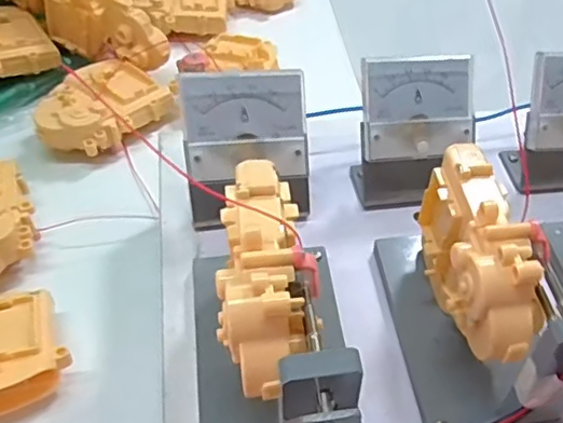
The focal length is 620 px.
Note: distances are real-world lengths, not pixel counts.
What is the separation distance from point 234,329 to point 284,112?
0.478 feet

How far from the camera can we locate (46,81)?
1.792 feet

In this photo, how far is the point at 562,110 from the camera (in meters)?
0.35

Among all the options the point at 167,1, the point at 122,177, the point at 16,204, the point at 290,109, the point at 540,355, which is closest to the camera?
the point at 540,355

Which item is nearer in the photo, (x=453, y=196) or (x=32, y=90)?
(x=453, y=196)

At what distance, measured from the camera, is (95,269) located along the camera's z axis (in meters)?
0.43

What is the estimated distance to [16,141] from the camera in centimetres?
50.8

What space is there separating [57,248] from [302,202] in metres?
0.18

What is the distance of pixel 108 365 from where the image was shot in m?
0.38

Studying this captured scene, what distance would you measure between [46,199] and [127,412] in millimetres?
190

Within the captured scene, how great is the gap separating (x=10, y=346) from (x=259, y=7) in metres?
0.42

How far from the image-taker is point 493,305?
0.776 feet

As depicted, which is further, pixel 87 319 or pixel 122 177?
pixel 122 177

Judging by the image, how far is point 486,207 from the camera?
251 millimetres

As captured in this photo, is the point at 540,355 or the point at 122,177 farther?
the point at 122,177

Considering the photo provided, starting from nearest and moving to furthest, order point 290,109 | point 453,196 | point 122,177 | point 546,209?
point 453,196, point 290,109, point 546,209, point 122,177

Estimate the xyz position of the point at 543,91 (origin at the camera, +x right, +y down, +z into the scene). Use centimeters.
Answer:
(15.2, -7.0, 35.1)

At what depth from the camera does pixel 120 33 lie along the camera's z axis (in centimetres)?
53.2

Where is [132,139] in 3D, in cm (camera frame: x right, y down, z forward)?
(-11.3, -5.4, 51.3)

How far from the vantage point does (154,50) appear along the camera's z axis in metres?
0.54

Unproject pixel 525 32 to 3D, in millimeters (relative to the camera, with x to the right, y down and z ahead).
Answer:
(257, -187, 639)

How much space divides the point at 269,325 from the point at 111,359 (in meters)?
0.18

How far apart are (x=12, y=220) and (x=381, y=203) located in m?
0.23
